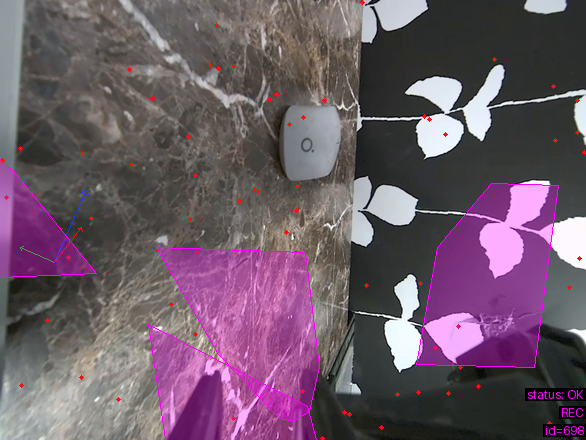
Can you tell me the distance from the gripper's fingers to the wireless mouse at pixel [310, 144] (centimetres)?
approximately 19.7 cm
